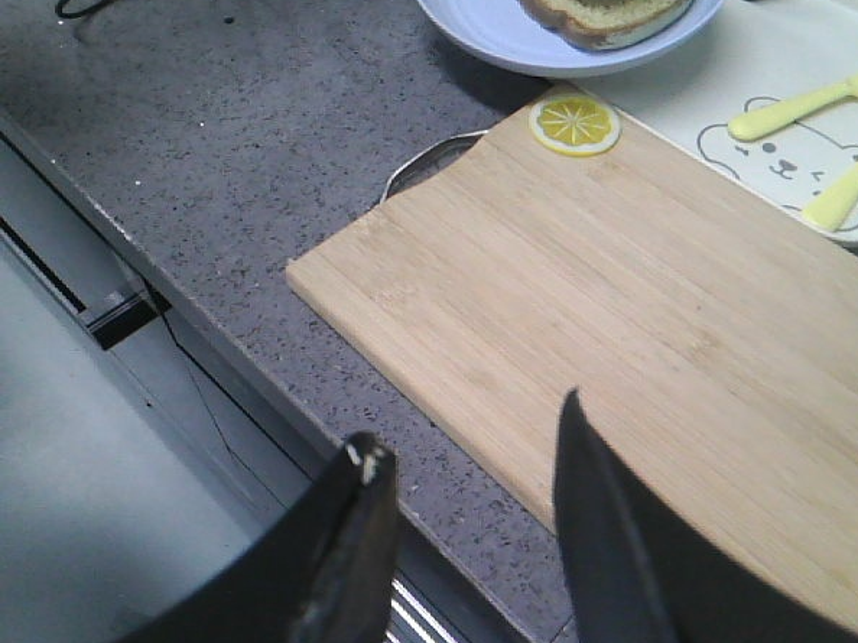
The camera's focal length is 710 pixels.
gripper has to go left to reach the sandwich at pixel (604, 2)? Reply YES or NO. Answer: NO
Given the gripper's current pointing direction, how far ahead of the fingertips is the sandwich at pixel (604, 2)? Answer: The fingertips would draw even with the sandwich at pixel (604, 2) after a forward move of 43.1 cm.
